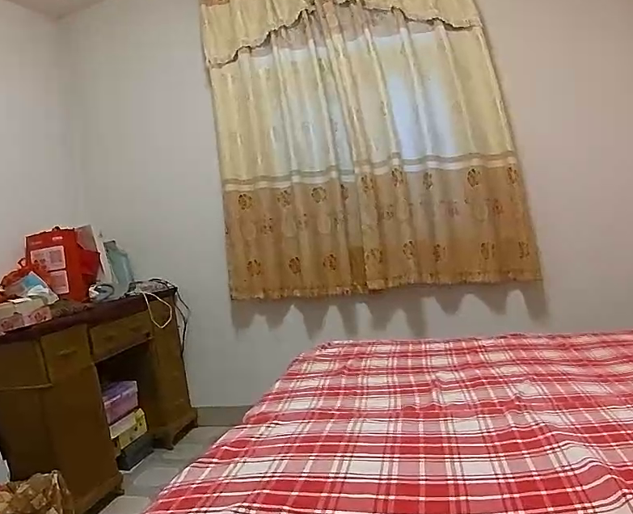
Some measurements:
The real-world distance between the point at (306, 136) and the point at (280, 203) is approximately 0.35 meters.
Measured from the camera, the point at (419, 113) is 2.26 meters away.
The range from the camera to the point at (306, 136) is 2.36 meters.
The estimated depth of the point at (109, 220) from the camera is 2.59 meters.
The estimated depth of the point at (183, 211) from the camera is 2.52 meters.
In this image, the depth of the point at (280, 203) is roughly 2.37 meters.
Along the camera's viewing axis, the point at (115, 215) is 2.58 meters out.
